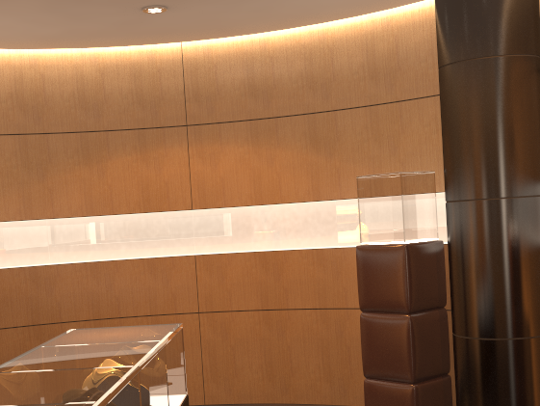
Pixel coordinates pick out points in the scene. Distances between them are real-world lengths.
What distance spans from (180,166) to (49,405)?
5.15 m

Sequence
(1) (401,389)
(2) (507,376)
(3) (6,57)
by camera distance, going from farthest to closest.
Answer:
(3) (6,57) → (1) (401,389) → (2) (507,376)

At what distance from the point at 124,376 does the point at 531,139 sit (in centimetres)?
321

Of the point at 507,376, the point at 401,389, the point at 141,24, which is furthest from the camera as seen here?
the point at 141,24

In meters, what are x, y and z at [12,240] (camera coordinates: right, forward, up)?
(-2.23, 7.27, -0.32)

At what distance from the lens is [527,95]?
520 centimetres

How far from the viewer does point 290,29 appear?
7400 millimetres

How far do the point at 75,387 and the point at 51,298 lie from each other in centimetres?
476

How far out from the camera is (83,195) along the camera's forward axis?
7484 mm

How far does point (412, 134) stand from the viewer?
6881mm

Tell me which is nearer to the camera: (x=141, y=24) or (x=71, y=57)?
(x=141, y=24)

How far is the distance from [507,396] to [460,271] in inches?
31.3

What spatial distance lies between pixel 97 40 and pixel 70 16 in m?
0.88

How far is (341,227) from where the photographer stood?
724 cm

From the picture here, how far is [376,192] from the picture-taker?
6.16m

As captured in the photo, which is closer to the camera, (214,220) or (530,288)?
(530,288)

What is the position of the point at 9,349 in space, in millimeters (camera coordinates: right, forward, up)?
(-2255, 7207, -1263)

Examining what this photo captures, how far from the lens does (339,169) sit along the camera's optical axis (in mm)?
7238

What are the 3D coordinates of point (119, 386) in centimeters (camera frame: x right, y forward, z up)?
(-50, 281, -61)

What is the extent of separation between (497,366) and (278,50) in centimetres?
347

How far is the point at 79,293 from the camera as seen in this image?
7.45 m

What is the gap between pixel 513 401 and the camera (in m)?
5.13

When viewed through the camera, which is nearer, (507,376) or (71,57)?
(507,376)
